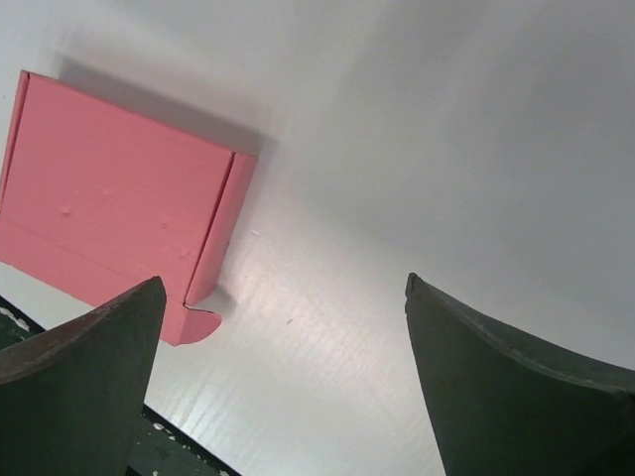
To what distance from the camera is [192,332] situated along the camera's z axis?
0.717 ft

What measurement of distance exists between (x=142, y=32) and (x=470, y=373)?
22.3 centimetres

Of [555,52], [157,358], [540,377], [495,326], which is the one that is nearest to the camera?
[540,377]

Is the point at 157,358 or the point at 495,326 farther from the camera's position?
the point at 157,358

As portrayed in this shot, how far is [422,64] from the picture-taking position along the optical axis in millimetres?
198

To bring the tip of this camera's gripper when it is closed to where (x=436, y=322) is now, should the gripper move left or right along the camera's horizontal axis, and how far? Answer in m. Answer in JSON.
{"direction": "right", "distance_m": 0.045}

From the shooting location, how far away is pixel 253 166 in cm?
21.4

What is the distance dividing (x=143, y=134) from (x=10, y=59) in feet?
0.37

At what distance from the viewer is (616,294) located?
201 mm

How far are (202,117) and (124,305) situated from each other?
0.451 feet

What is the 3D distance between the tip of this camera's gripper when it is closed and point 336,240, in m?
0.07

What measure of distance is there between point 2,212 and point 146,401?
0.14 metres

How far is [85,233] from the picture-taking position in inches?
8.42

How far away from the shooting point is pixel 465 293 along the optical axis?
21.2cm

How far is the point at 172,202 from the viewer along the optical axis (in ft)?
0.67

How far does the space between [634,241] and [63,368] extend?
22.3 centimetres

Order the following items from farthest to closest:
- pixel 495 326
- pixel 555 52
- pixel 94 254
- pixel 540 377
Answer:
1. pixel 94 254
2. pixel 555 52
3. pixel 495 326
4. pixel 540 377

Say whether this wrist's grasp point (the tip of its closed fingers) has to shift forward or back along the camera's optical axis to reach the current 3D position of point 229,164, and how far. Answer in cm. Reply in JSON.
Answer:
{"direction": "forward", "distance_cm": 4.8}

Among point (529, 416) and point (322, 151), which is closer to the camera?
point (529, 416)

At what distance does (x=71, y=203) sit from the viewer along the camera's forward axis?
0.698 ft

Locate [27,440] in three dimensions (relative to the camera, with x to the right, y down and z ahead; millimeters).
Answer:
(-48, 34, 67)

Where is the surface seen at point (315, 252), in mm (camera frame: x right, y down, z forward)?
(-2, 7, 222)

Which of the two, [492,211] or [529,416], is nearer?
[529,416]

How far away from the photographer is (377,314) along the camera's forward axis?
222 millimetres

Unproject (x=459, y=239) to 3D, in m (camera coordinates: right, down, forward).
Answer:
(0.067, 0.001, 0.209)

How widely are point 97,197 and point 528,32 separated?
21.5 cm

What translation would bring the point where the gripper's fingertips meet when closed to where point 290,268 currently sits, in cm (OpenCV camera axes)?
(-0.3, -0.1, 7.7)
